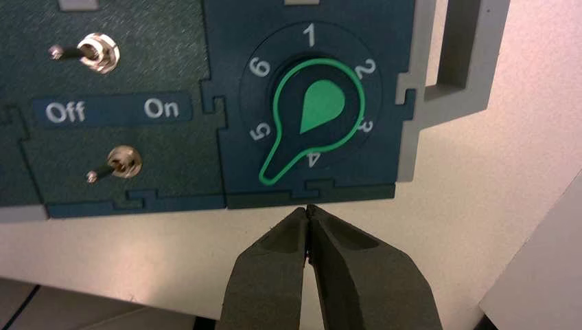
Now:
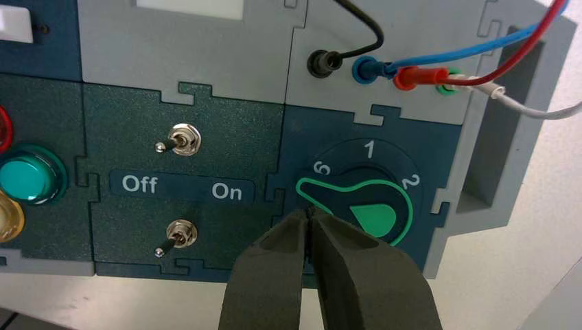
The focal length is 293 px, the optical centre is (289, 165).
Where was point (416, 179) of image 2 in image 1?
[371, 65]
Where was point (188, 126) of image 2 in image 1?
[98, 35]
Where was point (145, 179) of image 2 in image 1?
[70, 105]
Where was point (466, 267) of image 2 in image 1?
[463, 183]
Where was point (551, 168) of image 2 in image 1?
[550, 57]
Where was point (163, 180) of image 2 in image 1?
[90, 104]
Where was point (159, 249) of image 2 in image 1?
[91, 174]
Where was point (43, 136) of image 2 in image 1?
out of view
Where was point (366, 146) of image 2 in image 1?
[305, 32]
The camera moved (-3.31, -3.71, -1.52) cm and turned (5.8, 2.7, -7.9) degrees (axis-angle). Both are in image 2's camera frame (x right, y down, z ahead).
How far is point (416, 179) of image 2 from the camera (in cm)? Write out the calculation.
Same point in image 1: (371, 65)
Lens distortion: small
With the camera's turn undone = (371, 65) rotated by (-5.8, -2.7, 7.9) degrees = (365, 109)
Shift in y = 109 - 179 = -70 px
Pixels from centre = 109 - 165 = -56 px
Depth = (focal length * move down - pixels from centre * move ahead) / shift = (293 * (-3.71) - (-56) * (-1.52)) / (-70) = (-1087.03 - 85.12) / (-70) = -1172.15 / (-70) = 16.7 cm
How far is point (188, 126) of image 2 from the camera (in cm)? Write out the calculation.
Same point in image 1: (98, 35)
Lens distortion: small
With the camera's turn undone = (98, 35) rotated by (-5.8, -2.7, 7.9) degrees = (104, 41)
Shift in y = 41 - 126 = -85 px
Pixels from centre = 41 - 165 = -124 px
Depth = (focal length * move down - pixels from centre * move ahead) / shift = (293 * (-3.71) - (-124) * (-1.52)) / (-85) = (-1087.03 - 188.48) / (-85) = -1275.51 / (-85) = 15.0 cm
